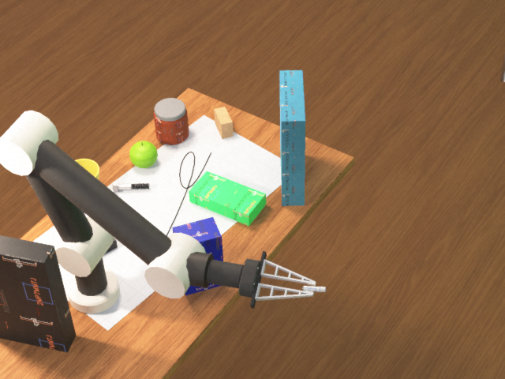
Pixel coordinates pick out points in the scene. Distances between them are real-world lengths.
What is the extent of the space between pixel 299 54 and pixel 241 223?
1.98m

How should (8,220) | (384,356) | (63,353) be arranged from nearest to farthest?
1. (63,353)
2. (384,356)
3. (8,220)

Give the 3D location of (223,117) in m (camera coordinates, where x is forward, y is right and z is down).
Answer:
(2.689, -0.077, -0.193)

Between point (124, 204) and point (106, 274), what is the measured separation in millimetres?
354

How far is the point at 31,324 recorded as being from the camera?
217.7cm

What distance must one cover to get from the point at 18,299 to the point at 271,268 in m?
1.47

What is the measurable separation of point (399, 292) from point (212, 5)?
184.3 centimetres

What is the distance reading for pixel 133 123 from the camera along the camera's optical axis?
404.2 centimetres

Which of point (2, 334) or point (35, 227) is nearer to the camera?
point (2, 334)

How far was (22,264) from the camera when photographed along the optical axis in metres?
2.03

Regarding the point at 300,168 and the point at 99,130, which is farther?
the point at 99,130

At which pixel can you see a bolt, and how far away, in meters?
[129, 186], 2.560 meters

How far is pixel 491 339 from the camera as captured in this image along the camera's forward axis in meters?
3.24

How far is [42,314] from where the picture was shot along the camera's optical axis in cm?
213.8

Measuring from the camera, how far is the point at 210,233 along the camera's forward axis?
2.23 metres

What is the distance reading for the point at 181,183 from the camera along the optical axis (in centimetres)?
258.9

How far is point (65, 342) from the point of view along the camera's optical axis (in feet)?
7.19

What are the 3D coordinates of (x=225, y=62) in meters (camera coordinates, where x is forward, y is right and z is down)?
(4.311, -0.117, -0.544)
